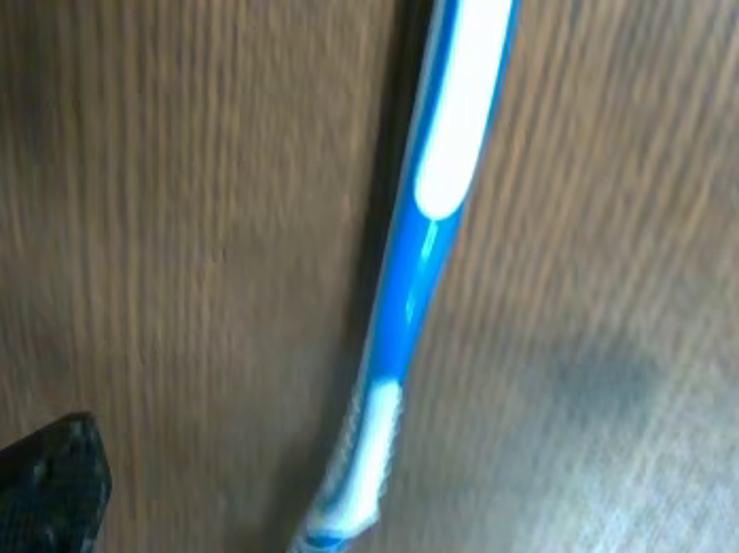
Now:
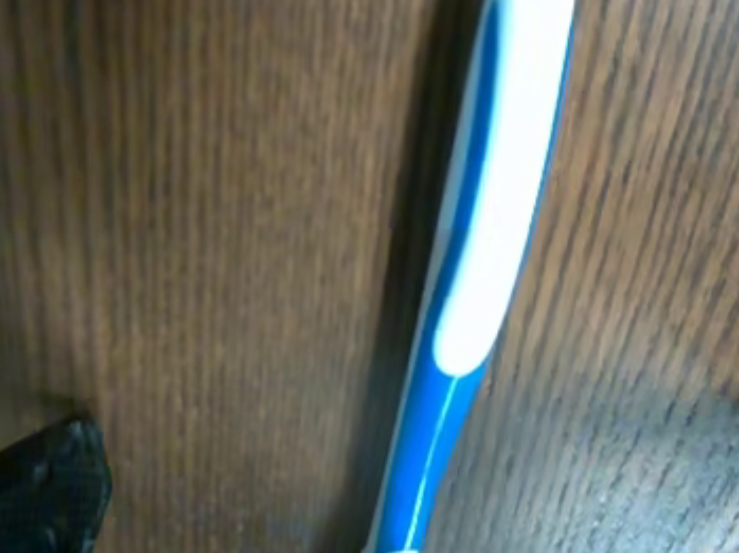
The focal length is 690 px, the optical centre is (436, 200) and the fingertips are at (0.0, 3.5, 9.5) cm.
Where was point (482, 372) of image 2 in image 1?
[456, 219]
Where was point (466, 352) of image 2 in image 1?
[442, 196]
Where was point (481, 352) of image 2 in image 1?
[454, 197]
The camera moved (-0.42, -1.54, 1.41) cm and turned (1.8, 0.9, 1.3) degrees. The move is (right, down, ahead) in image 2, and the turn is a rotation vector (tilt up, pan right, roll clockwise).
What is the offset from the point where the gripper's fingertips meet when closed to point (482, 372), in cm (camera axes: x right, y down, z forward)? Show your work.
Match in image 1: (456, 219)
Lens distortion: small
Corrected for the turn = (456, 219) rotated by (-1.8, -0.9, -1.3) degrees = (446, 240)
Disparity in y = 240 - 372 = -132 px
Pixels from centre = 240 - 200 = 40 px
Depth = (focal length * move down - pixels from centre * move ahead) / disparity = (690 * (-1.54) - 40 * 1.41) / (-132) = (-1062.6 - 56.4) / (-132) = -1119 / (-132) = 8.5 cm
Right of the camera = (x - centre x) * depth / focal length = (482 - 436) * 8.5 / 690 = 0.6 cm
Down from the camera = (y - centre y) * depth / focal length = (372 - 200) * 8.5 / 690 = 2.1 cm
From the fingertips = (right, down, depth) - fingertips = (0.6, 2.1, 8.5) - (0.0, 3.5, 9.5) = (0.6, -1.4, -1.0) cm
Is that point where the fingertips would close? maybe
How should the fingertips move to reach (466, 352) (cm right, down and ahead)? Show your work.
Match in image 1: (442, 196)
Lens distortion: small
Corrected for the turn = (442, 196) rotated by (-1.8, -0.9, -1.3) degrees = (431, 218)
Disparity in y = 218 - 352 = -134 px
Pixels from centre = 218 - 200 = 18 px
Depth = (focal length * move down - pixels from centre * move ahead) / disparity = (690 * (-1.54) - 18 * 1.41) / (-134) = (-1062.6 - 25.38) / (-134) = -1087.98 / (-134) = 8.1 cm
Right of the camera = (x - centre x) * depth / focal length = (466 - 436) * 8.1 / 690 = 0.4 cm
Down from the camera = (y - centre y) * depth / focal length = (352 - 200) * 8.1 / 690 = 1.8 cm
From the fingertips = (right, down, depth) - fingertips = (0.4, 1.8, 8.1) - (0.0, 3.5, 9.5) = (0.4, -1.7, -1.4) cm
Is that point where the fingertips would close? no
